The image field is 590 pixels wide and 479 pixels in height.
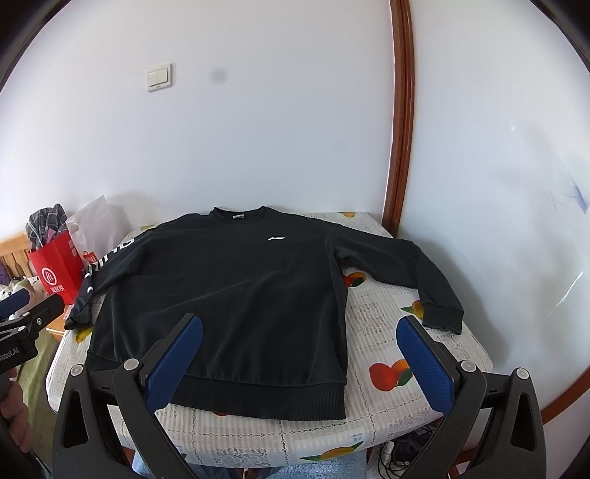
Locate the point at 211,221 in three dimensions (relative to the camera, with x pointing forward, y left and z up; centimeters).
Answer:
(67.7, 25.9, 5.6)

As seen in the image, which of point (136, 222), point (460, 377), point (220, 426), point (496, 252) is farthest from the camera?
point (136, 222)

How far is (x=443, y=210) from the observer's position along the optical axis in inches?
21.83

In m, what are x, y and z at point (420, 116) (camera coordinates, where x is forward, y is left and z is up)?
(0.567, -0.392, 0.395)

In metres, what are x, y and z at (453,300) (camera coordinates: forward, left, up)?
(0.384, -0.334, -0.126)

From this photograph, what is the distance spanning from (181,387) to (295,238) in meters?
0.447

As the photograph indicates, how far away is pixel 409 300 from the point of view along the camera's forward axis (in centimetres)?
43.2

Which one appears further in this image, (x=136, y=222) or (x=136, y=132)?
(x=136, y=222)

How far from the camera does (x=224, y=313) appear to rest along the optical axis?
36.5 centimetres

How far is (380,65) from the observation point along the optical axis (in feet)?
1.828

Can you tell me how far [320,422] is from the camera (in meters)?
0.226

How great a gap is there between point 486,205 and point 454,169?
0.470 feet

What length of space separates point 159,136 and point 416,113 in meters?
0.820

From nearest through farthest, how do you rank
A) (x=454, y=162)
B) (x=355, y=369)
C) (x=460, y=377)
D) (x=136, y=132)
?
(x=460, y=377)
(x=355, y=369)
(x=454, y=162)
(x=136, y=132)

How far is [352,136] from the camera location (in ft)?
2.221

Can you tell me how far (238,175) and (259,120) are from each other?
0.611 ft

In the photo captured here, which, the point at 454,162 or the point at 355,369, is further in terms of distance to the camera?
the point at 454,162

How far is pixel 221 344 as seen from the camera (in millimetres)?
310

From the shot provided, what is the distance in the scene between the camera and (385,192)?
78.9 cm

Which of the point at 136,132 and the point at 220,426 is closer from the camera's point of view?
the point at 220,426

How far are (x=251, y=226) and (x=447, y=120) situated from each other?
652 millimetres

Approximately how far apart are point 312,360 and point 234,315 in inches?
5.92

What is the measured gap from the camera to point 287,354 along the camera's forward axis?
30.7cm
